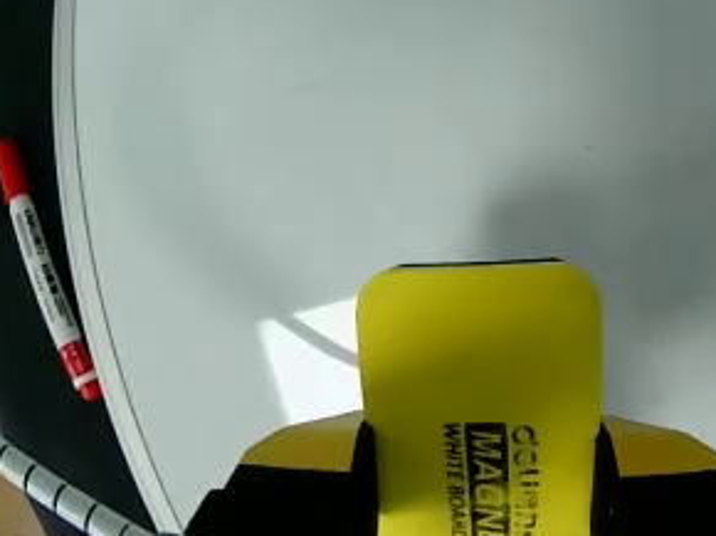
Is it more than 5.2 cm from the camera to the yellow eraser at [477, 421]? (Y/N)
Y
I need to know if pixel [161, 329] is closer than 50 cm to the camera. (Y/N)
Y
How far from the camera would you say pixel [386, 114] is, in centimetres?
Looks like 18.3 cm.
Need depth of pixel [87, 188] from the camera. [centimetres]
Depth: 22.4 cm.
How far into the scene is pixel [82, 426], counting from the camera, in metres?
0.243 m or so.
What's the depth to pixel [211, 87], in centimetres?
Pixel [211, 87] sits about 20.1 cm away.
